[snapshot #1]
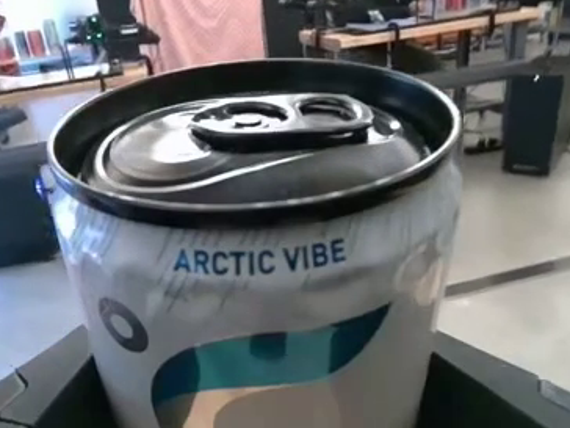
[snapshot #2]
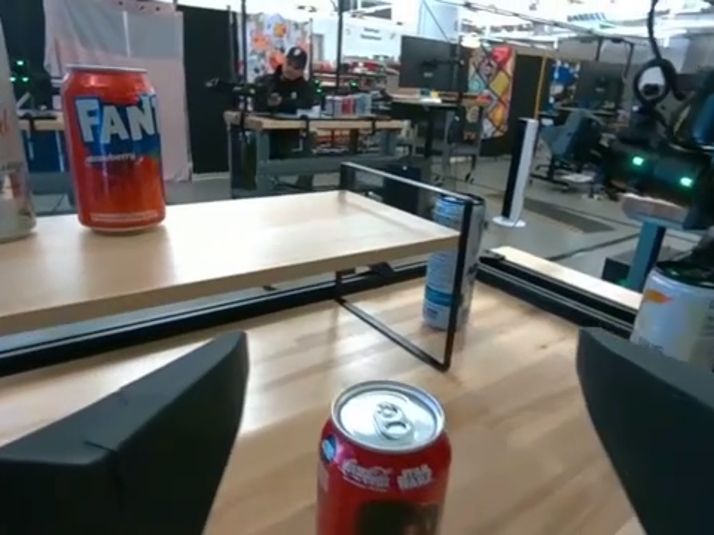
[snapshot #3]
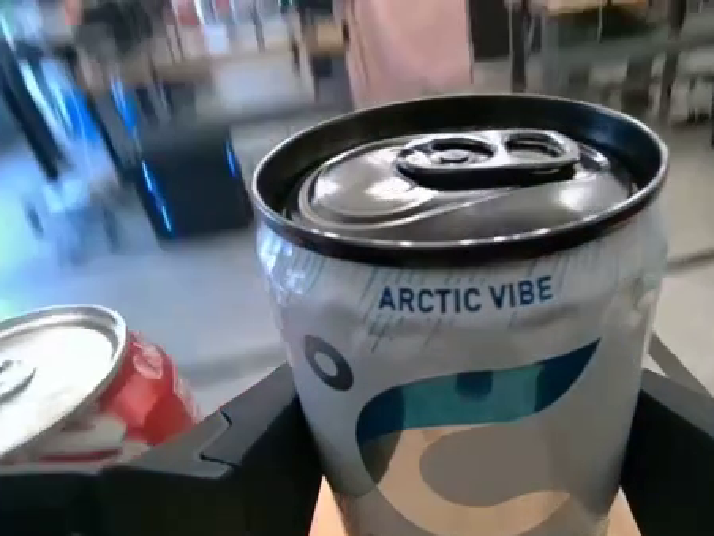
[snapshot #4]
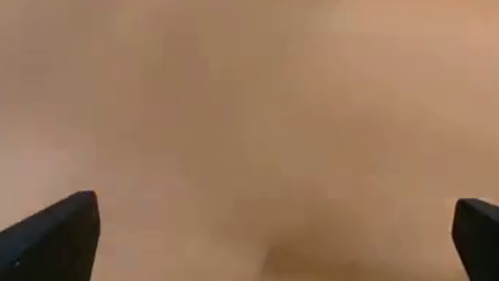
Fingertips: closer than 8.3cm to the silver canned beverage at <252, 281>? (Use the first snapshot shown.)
Yes
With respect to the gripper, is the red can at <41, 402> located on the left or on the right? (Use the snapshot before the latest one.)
Left
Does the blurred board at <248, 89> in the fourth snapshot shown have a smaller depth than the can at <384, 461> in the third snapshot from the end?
No
